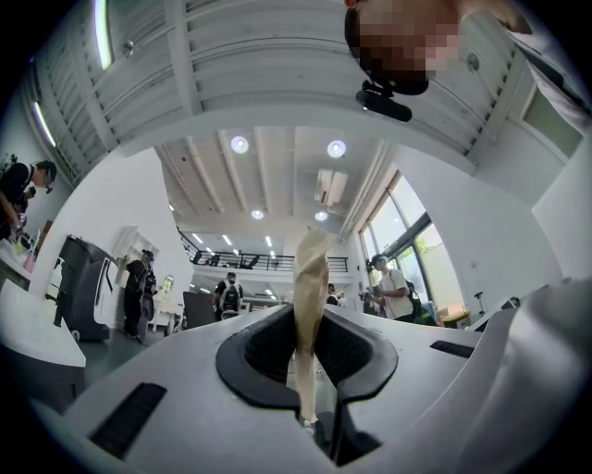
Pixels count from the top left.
1. Is the distance from the camera to the spot at [427, 208] greater than the distance to the spot at [388, 129]?
A. Yes B. No
A
2. Depth reading at the spot at [272, 228]?
A. 12.31 m B. 7.51 m
B
3. Range to the spot at [349, 151]?
A. 4.40 m B. 9.01 m C. 2.15 m D. 1.05 m
A
